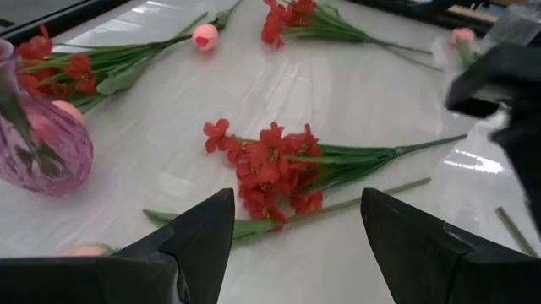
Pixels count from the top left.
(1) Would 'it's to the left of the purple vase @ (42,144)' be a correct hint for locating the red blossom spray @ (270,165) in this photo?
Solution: No
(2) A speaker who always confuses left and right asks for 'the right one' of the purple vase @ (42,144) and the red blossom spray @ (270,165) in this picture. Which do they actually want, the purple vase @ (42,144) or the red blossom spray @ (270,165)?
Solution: The purple vase
